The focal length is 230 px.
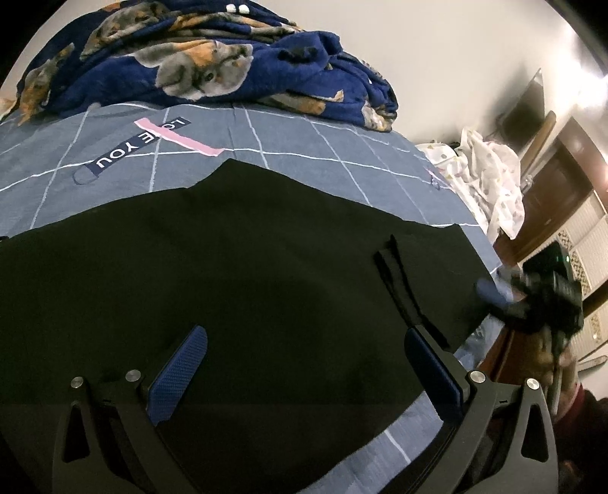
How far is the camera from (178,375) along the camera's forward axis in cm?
7.7

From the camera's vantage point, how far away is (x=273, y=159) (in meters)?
0.260

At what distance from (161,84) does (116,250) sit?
26.1 centimetres

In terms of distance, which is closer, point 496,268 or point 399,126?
point 496,268

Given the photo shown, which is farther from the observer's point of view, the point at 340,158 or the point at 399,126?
the point at 399,126

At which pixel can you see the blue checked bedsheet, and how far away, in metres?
(304, 140), 0.320 metres

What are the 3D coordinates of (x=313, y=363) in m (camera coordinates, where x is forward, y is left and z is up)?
(0.138, -0.006, -0.067)

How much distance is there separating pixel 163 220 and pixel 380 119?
0.598 m

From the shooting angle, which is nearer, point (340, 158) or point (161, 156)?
point (161, 156)

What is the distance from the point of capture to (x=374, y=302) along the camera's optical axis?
0.621ft

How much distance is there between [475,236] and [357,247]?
1.421 ft

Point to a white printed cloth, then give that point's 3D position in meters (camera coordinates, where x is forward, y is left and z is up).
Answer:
[486, 178], at (0.792, -0.844, 0.362)

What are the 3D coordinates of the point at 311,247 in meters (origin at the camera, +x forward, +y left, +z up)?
(0.190, -0.006, 0.007)

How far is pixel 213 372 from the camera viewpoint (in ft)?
0.359

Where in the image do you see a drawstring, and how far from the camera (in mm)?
(399, 277), 219 mm

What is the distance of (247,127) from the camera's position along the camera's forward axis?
281 mm

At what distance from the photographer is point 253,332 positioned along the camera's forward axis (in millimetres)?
133

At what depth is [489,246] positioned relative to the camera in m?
0.484

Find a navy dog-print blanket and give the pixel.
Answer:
[198, 64]

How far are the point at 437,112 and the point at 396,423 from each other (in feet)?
3.610

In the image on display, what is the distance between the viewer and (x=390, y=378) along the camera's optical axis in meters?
0.149
